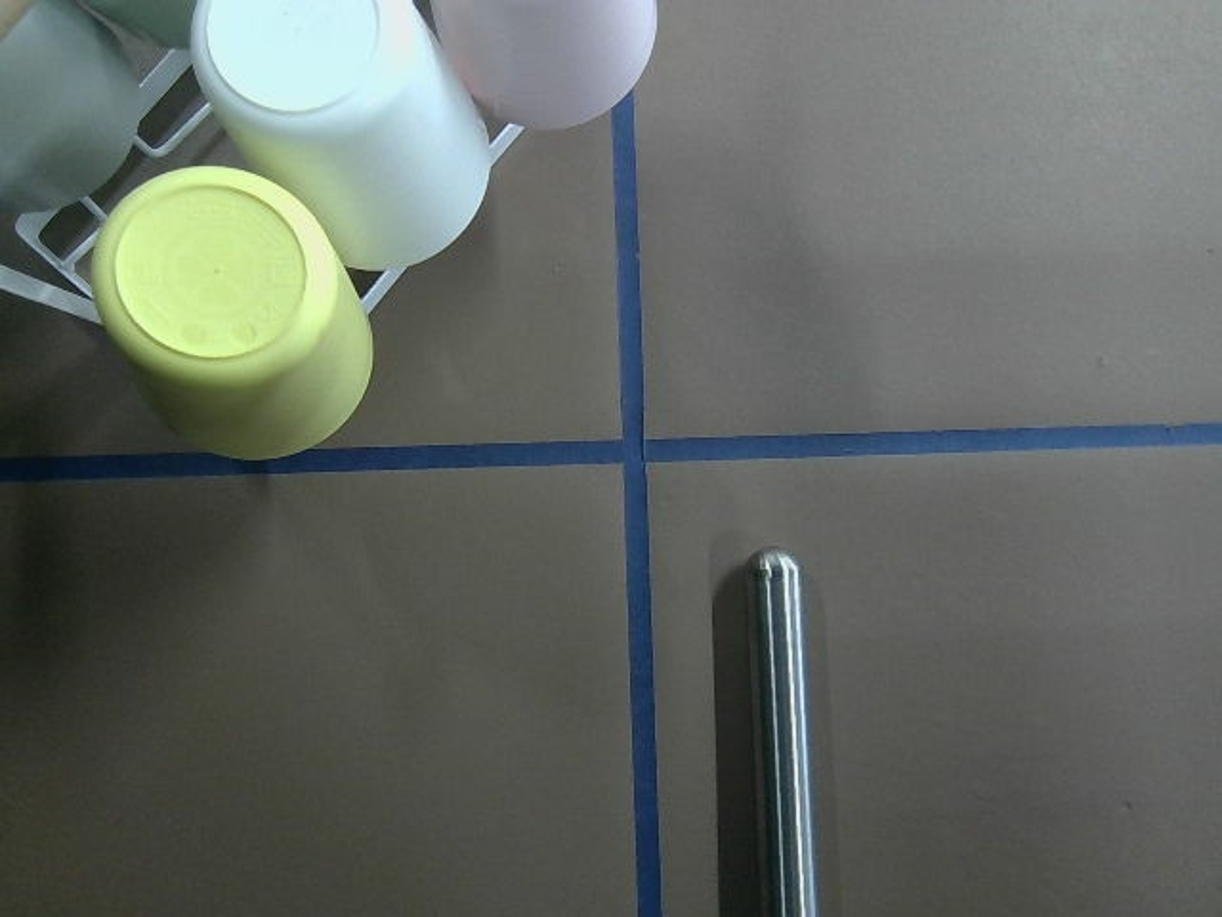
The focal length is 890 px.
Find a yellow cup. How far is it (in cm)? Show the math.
Pixel: (226, 297)
Edge pixels: (135, 370), (333, 252)
Span in pixels = sqrt((333 - 135)**2 + (370 - 252)**2) = 230 px
True span ~ 5.7 cm
Depth = focal length * true span / span in pixels = 890 * 5.7 / 230 = 22.1 cm
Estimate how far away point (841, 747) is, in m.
0.375
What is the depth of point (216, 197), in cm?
22.0
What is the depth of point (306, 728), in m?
0.366
